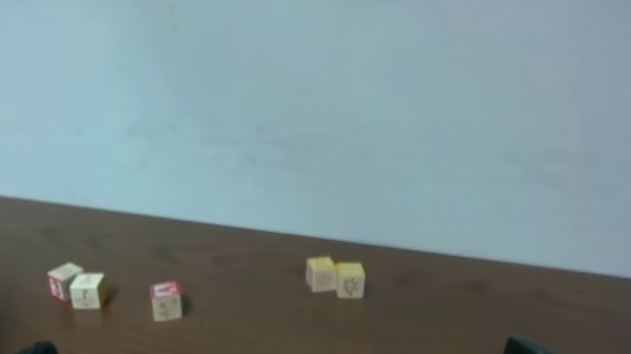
What's the distance from my viewpoint to the whitish block at x=89, y=290 (m)? Tell me briefly.

It's 0.476 m away.

the whitish block at x=89, y=290 how wide
(Unit: m) Tell me briefly.

Around 0.036 m, I'd say.

Any idea how far the whitish block at x=89, y=290 is from the small whitish printed cube at x=62, y=277 (m)? Tell me briefly.

About 0.045 m.

